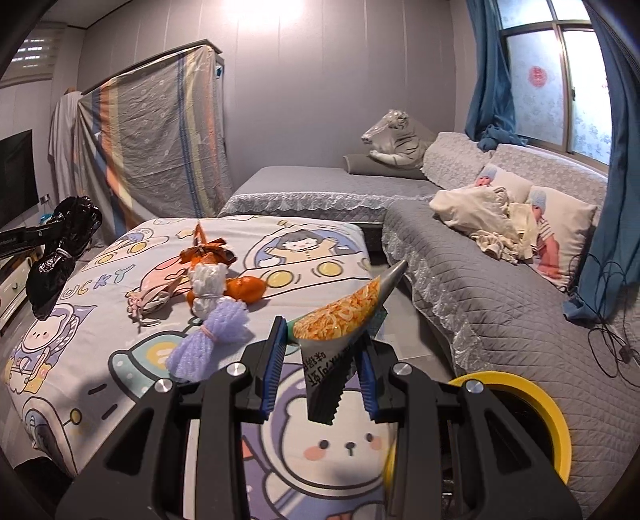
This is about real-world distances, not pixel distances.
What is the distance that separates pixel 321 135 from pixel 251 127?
0.650 metres

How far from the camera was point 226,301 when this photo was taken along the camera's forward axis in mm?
316

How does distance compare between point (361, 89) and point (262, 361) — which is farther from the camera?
point (361, 89)

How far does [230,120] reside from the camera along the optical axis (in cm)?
188.3

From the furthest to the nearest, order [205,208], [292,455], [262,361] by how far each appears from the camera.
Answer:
1. [205,208]
2. [292,455]
3. [262,361]

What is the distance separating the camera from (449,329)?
2.337 feet

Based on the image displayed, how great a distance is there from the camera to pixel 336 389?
9.5 cm

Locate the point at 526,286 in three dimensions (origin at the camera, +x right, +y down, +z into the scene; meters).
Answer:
(0.684, 0.088, 0.598)

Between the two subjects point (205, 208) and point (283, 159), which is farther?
point (283, 159)

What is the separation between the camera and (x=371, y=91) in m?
1.824

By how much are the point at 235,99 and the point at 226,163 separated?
671 millimetres

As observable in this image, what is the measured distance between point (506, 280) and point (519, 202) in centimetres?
52.3

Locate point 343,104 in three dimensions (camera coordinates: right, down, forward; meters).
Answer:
(0.215, -1.398, 1.886)

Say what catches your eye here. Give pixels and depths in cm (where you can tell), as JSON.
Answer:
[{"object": "white net", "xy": [208, 288]}, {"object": "snack wrapper", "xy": [343, 315], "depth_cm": 9.5}, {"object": "orange wrapper", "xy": [204, 251], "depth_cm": 40.5}, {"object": "pinkish wrapper", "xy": [156, 298], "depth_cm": 32.5}, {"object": "purple foam net", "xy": [211, 340]}, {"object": "grey sofa", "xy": [499, 288], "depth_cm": 59.5}]

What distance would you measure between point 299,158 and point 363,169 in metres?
0.617

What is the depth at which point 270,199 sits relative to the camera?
52.47 inches

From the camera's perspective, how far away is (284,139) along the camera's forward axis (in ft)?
6.652

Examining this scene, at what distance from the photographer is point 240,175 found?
7.095ft
